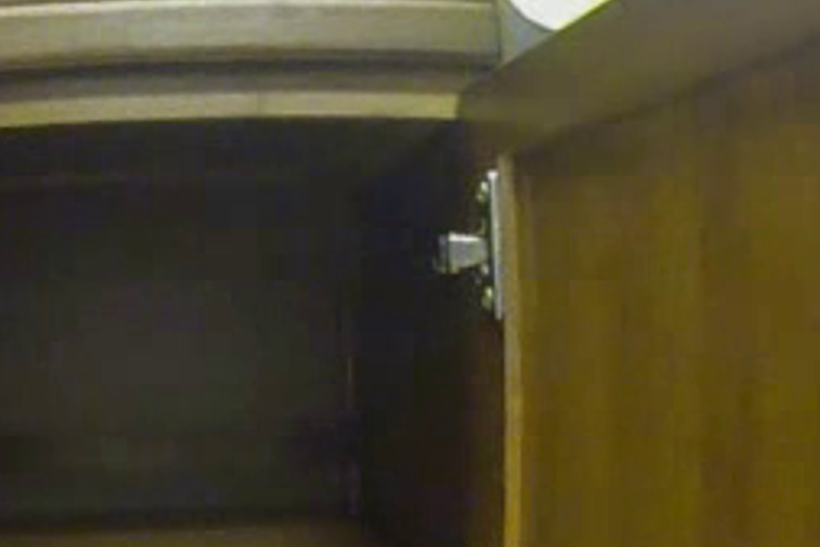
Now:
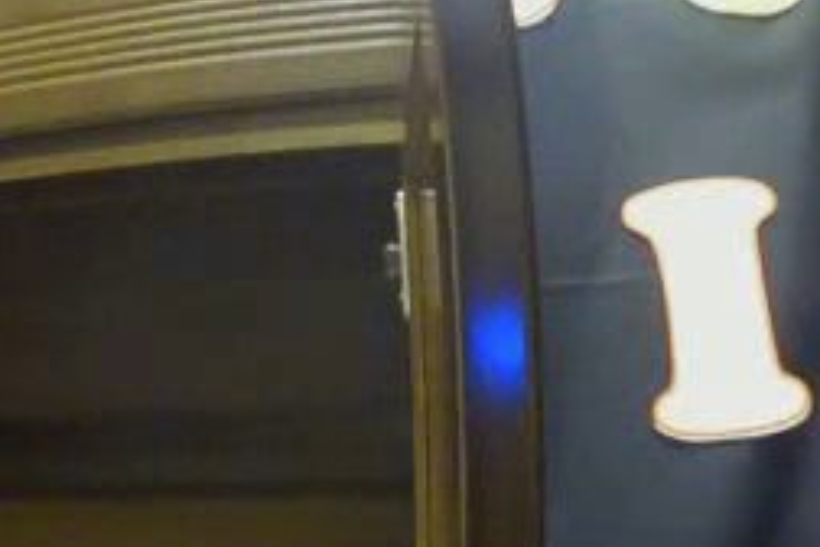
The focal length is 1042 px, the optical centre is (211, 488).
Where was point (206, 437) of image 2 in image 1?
[66, 457]
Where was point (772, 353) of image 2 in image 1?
hidden
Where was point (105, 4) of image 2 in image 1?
out of view
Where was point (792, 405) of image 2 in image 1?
hidden
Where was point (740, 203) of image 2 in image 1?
hidden
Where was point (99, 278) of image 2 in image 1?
out of view
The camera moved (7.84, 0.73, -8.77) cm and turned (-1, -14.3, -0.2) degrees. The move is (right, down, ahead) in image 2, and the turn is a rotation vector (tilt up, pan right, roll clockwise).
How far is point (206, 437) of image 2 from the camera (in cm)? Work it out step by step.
Match in image 1: (66, 457)
Lens distortion: small
Without the rotation = (66, 457) rotated by (1, 14.3, 0.2) degrees = (328, 439)
Shift in x = 328 − 206 = 122 px
Pixels from centre = 328 − 211 = 117 px
Depth = (focal length × move right − pixels from centre × move ahead) ÷ shift = (1042 × 7.84 − 117 × (-8.77)) ÷ 122 = (8169.28 − (-1026.09)) ÷ 122 = 9195.37 ÷ 122 = 75.4 cm
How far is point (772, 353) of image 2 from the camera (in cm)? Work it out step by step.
Match in image 1: hidden, so can't triangulate
Depth ≈ 95.8 cm
